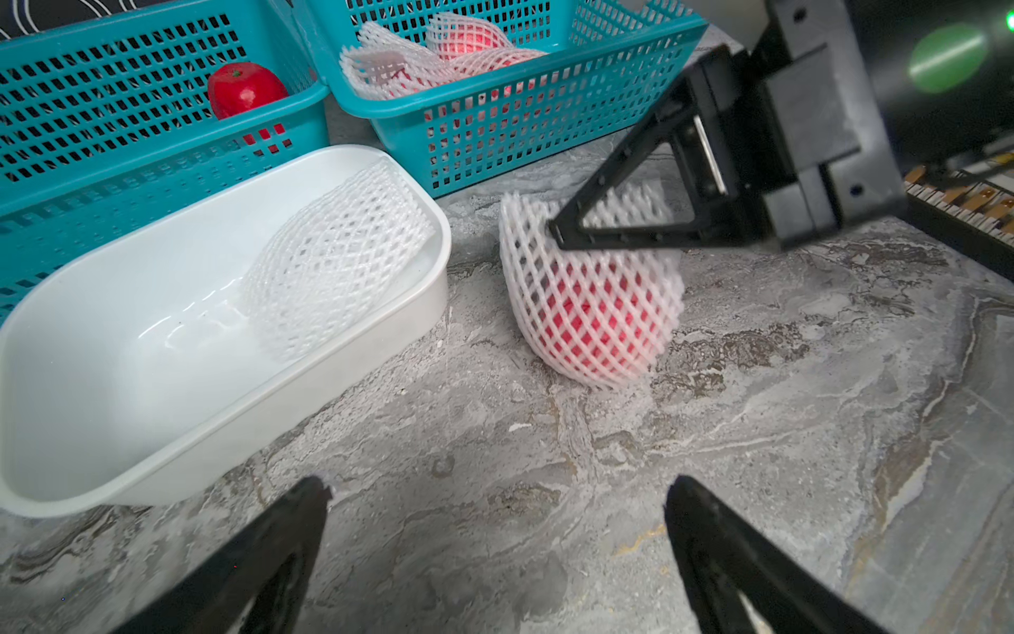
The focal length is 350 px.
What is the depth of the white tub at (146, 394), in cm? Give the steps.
True span ≈ 16.4 cm
Edges: (156, 222), (263, 446)
Span in pixels = √((263 - 156)² + (446 - 222)²) = 248 px
Distance from the camera = focal length · true span / span in pixels = 350 · 16.4 / 248 = 23.1 cm
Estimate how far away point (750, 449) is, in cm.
21.2
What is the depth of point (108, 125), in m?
0.365
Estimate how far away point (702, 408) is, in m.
0.226
